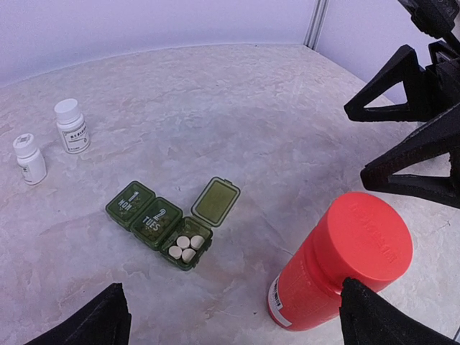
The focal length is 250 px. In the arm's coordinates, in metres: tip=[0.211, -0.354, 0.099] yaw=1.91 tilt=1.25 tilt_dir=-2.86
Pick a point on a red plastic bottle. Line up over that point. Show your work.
Red plastic bottle: pixel (360, 241)
Going straight down, the gripper lands at: (213, 333)
Gap right in the image ≈ 0.055 m
Gap up in the image ≈ 0.019 m
Image right, in the arm's axes = (cos(yaw), sin(yaw)) = (cos(1.91), sin(1.91)) = (-0.333, 0.943)
Image up, in the arm's axes = (-sin(yaw), cos(yaw)) = (-0.943, -0.333)
Move = gap right × image right + gap up × image up = 0.055 × (-0.333, 0.943) + 0.019 × (-0.943, -0.333) = (-0.036, 0.046) m
Target = tip + move = (0.211, -0.354) + (-0.036, 0.046) = (0.175, -0.308) m
Length of the move = √((-0.036)² + 0.046²) = 0.058 m
Already lined up (within 0.02 m)? 0.058 ≥ 0.02, so no
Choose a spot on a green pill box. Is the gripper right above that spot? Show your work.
Green pill box: pixel (155, 221)
Going straight down, the gripper lands at: (213, 333)
Gap right in the image ≈ -0.050 m
Gap up in the image ≈ 0.079 m
Image right, in the arm's axes = (cos(yaw), sin(yaw)) = (cos(1.91), sin(1.91)) = (-0.333, 0.943)
Image up, in the arm's axes = (-sin(yaw), cos(yaw)) = (-0.943, -0.333)
Move = gap right × image right + gap up × image up = -0.050 × (-0.333, 0.943) + 0.079 × (-0.943, -0.333) = (-0.058, -0.073) m
Target = tip + move = (0.211, -0.354) + (-0.058, -0.073) = (0.153, -0.427) m
Length of the move = √((-0.058)² + (-0.073)²) = 0.093 m
Lined up (within 0.02 m)? 0.093 ≥ 0.02, so no
